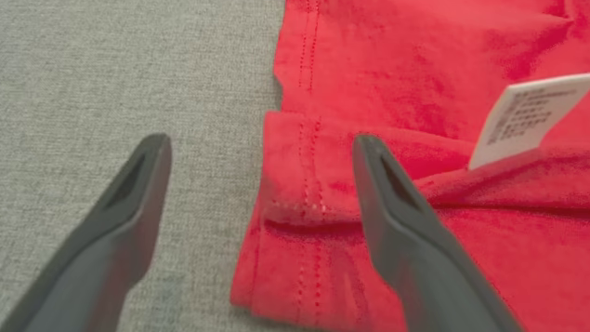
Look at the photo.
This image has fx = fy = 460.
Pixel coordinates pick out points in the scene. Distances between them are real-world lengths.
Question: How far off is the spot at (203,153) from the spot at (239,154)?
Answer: 14 mm

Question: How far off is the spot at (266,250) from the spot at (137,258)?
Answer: 61 mm

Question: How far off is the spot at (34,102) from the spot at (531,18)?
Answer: 228 mm

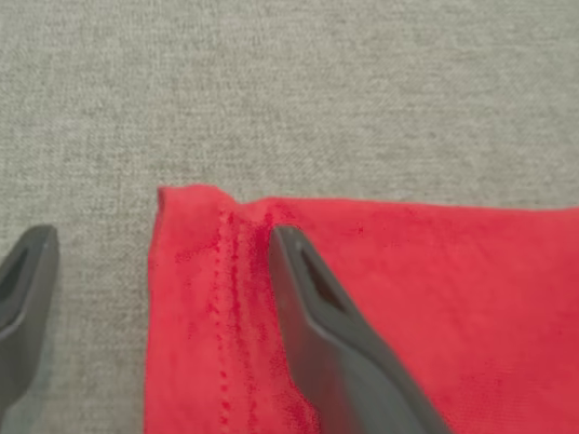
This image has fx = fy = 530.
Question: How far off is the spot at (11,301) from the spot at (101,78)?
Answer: 81 mm

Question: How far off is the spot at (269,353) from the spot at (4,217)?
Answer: 65 mm

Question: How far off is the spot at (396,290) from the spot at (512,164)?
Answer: 51 mm

